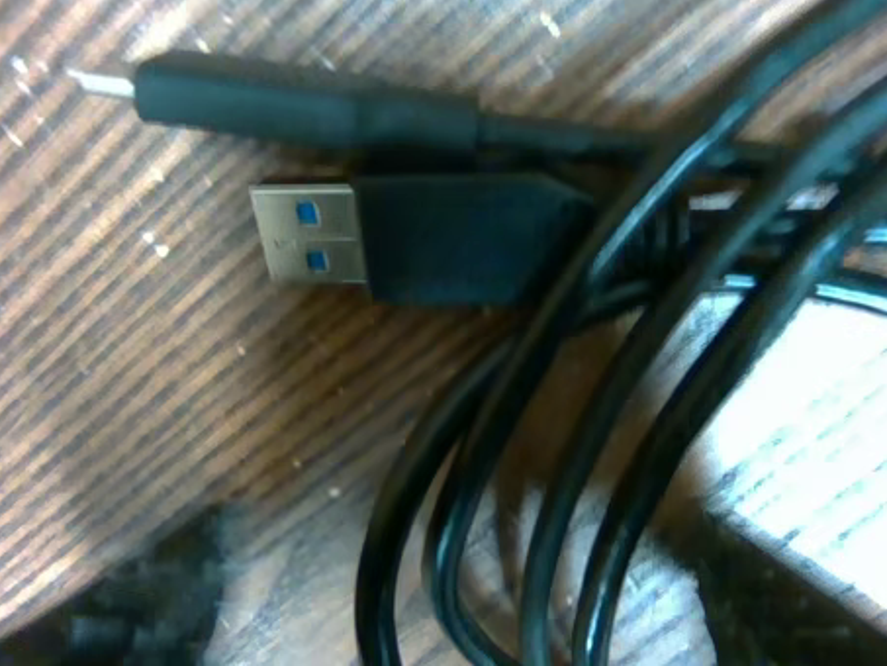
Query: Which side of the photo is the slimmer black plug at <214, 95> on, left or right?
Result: Left.
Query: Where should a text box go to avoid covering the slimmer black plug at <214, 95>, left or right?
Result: Right.
